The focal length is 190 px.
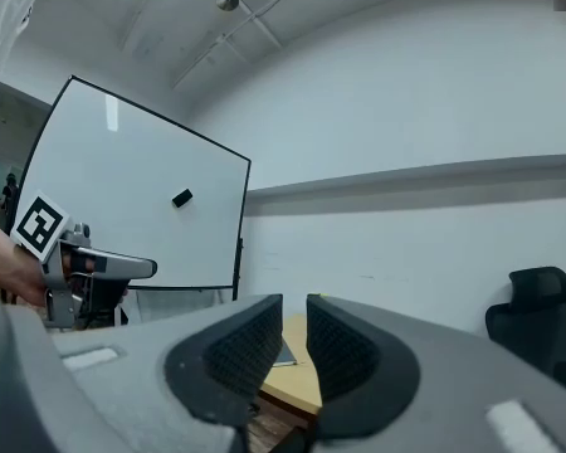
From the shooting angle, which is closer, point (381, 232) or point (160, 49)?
point (381, 232)

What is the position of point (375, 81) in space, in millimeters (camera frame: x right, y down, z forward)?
(554, -862, 865)

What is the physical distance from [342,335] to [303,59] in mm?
1909

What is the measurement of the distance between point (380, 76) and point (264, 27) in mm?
1318

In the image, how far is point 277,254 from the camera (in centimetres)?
128.4

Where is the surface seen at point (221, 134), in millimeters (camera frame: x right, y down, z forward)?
(-646, -944, 1782)

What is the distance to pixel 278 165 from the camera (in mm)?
1207

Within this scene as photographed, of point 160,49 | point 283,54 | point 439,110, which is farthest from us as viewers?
point 160,49

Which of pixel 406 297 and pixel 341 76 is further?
pixel 341 76

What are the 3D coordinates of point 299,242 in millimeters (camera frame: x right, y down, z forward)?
(106, 100, 1194)

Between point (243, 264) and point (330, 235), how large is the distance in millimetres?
736

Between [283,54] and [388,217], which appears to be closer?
[388,217]

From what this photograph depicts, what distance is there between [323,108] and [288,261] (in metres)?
1.02

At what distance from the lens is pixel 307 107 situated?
3.757ft

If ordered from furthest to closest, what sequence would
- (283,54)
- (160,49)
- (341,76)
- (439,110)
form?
1. (160,49)
2. (283,54)
3. (341,76)
4. (439,110)

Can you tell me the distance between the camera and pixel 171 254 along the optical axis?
93.5 centimetres

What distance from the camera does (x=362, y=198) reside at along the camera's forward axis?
98.9 cm

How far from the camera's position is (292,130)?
1.19 metres

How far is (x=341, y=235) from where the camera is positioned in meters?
1.04

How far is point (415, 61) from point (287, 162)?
103.8cm

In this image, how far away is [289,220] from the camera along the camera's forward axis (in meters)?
1.26

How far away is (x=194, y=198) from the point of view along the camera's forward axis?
40.72 inches

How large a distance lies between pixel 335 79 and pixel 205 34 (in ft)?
6.29
